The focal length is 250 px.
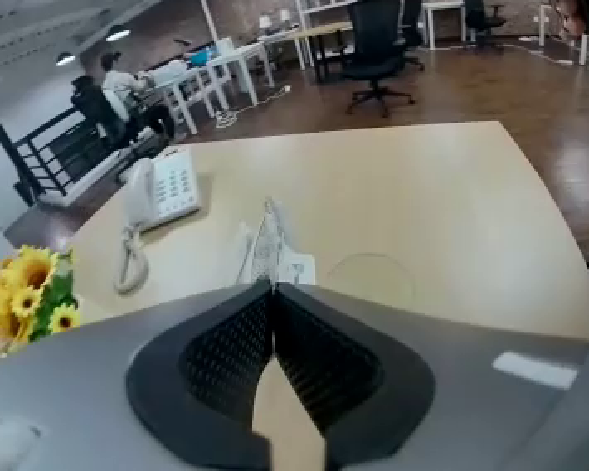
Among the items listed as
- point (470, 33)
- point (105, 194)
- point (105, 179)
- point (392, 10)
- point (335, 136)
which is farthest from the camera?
point (470, 33)

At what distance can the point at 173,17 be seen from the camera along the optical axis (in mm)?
3424

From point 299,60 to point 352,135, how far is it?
4.526 metres

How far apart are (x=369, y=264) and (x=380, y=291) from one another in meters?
0.041

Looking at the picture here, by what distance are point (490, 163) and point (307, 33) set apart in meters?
3.168

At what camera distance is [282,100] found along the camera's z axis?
116.57 inches

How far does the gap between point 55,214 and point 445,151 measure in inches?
141.17

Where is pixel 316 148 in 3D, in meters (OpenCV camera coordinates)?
(0.053, -0.202, 0.563)

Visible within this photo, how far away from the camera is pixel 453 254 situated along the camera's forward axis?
1.046 ft

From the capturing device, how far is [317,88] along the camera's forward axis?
2.980 meters

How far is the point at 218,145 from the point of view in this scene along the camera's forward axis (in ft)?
2.277

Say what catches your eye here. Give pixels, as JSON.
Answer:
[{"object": "packet", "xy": [271, 241]}]

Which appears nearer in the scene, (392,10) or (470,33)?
(392,10)

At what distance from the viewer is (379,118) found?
2092 mm

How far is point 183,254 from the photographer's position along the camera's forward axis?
424mm

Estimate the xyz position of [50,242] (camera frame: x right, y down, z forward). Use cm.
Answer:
(-235.5, 22.9, 187.1)

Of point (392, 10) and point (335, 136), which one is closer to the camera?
point (335, 136)

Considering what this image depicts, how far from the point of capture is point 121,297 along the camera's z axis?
14.88 inches
